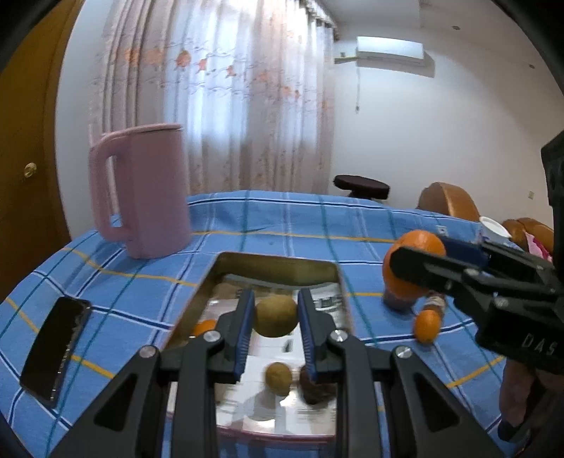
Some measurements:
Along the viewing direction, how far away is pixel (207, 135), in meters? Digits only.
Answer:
1.065
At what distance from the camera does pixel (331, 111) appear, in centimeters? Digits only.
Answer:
210.3
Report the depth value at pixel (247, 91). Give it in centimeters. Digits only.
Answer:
114.4
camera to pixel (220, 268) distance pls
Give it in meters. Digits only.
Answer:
0.263
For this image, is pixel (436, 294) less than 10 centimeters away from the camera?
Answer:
No.
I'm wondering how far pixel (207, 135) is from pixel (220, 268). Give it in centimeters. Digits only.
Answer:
106.4
